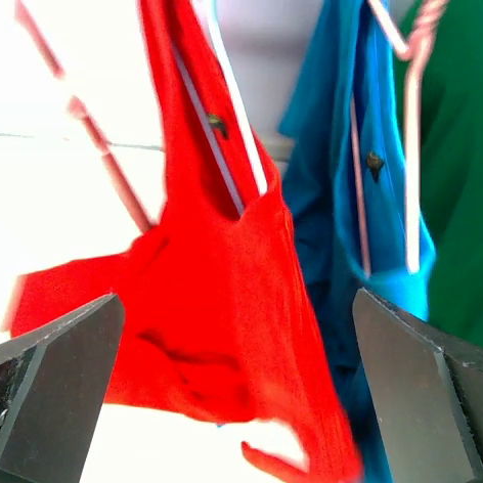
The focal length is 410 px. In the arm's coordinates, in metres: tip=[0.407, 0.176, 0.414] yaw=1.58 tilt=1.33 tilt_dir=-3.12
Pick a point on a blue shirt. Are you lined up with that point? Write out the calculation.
Blue shirt: at (348, 60)
Going straight down, the gripper lands at: (263, 402)
Error right in the image ≈ 0.069 m
Error up in the image ≈ 0.179 m
Image right, in the arm's axes = (cos(yaw), sin(yaw)) = (cos(1.58), sin(1.58)) = (-0.009, 1.000)
Image up, in the arm's axes = (-sin(yaw), cos(yaw)) = (-1.000, -0.009)
Move = error right × image right + error up × image up = 0.069 × (-0.009, 1.000) + 0.179 × (-1.000, -0.009) = (-0.180, 0.067) m
Target = tip + move = (0.407, 0.176) + (-0.180, 0.067) = (0.227, 0.243) m
Distance to move = √((-0.180)² + 0.067²) = 0.192 m
Lined up (within 0.02 m)? 0.192 ≥ 0.02, so no
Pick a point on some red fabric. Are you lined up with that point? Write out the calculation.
Red fabric: at (221, 347)
Going straight down, the gripper lands at: (263, 402)
Error right in the image ≈ -0.049 m
Error up in the image ≈ 0.060 m
Image right, in the arm's axes = (cos(yaw), sin(yaw)) = (cos(1.58), sin(1.58)) = (-0.009, 1.000)
Image up, in the arm's axes = (-sin(yaw), cos(yaw)) = (-1.000, -0.009)
Move = error right × image right + error up × image up = -0.049 × (-0.009, 1.000) + 0.060 × (-1.000, -0.009) = (-0.060, -0.050) m
Target = tip + move = (0.407, 0.176) + (-0.060, -0.050) = (0.347, 0.126) m
Distance to move = √((-0.060)² + (-0.050)²) = 0.078 m
Lined up (within 0.02 m)? 0.078 ≥ 0.02, so no
